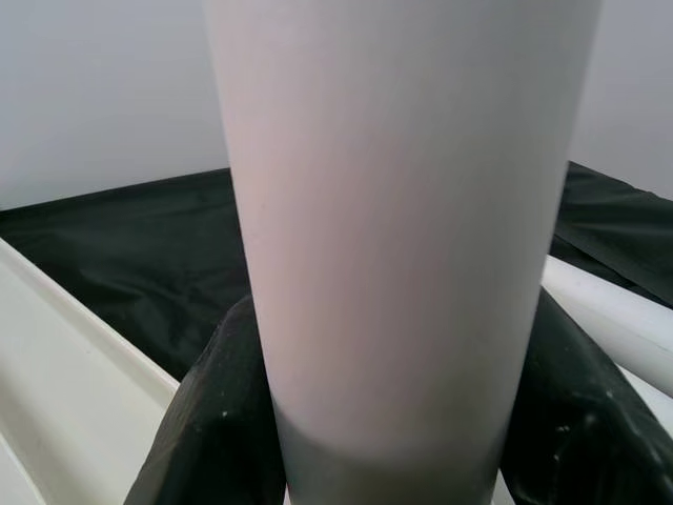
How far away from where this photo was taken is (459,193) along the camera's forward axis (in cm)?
5.1

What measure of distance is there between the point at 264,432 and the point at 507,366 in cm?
3.4

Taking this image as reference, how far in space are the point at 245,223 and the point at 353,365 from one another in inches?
0.89

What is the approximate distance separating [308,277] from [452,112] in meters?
0.03

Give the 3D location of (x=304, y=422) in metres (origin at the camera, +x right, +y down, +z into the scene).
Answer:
(-0.004, 0.024, 0.058)

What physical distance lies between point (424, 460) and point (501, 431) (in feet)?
0.04

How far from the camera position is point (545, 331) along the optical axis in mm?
61

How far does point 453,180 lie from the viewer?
50 mm

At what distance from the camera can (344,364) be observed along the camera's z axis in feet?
0.17

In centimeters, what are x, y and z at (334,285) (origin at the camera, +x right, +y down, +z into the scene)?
(0.0, 0.5, 5.1)

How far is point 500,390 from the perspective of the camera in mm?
56

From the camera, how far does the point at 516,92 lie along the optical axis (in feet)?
0.16

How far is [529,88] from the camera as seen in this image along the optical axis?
48mm

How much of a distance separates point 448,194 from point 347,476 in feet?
0.13

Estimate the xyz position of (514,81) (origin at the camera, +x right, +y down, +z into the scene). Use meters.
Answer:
(0.019, -0.018, 0.047)

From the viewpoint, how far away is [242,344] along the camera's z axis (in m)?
0.06

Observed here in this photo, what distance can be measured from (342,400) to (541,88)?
0.144 ft

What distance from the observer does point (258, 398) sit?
5.8cm
